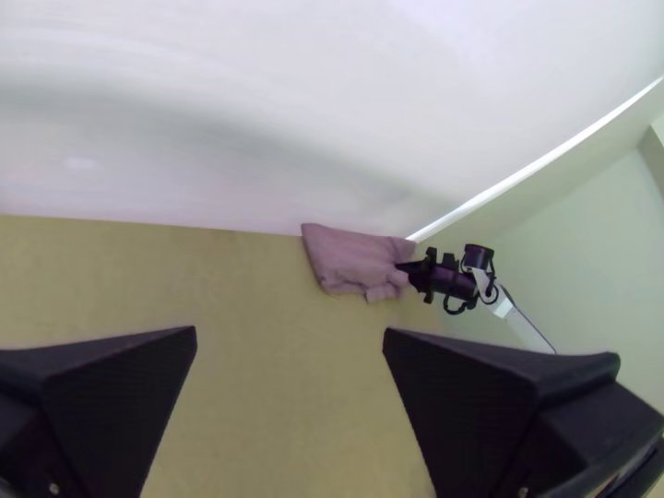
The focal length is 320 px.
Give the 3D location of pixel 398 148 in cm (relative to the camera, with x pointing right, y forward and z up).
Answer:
(13.7, 60.6, 20.0)

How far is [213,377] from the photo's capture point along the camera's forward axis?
0.369 metres

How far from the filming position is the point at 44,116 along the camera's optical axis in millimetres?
235

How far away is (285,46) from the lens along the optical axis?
31.4 centimetres

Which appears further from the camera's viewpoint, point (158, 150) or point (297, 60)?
point (158, 150)

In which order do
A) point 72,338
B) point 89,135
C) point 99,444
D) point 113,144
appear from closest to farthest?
point 99,444
point 72,338
point 89,135
point 113,144

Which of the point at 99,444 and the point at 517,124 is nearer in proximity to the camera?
the point at 99,444

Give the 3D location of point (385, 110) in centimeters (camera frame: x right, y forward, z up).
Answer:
(9.2, 48.3, 22.6)

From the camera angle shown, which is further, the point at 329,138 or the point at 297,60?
the point at 329,138

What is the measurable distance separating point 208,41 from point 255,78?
0.084m

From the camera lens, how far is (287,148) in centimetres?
49.6

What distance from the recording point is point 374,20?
0.310m

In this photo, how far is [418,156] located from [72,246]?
2.149 feet

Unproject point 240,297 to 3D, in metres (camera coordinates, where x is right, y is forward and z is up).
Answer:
(-0.136, 0.456, -0.072)

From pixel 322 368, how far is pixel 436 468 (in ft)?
1.497

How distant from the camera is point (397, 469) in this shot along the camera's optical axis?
50.7 centimetres

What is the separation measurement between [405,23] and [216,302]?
1.503 feet

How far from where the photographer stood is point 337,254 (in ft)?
2.170

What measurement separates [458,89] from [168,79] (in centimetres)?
45.8

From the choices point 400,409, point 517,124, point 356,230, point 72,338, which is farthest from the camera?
point 356,230

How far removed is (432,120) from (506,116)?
8.93 inches

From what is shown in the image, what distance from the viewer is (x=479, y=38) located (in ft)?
1.202

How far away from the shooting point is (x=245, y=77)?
0.337 m
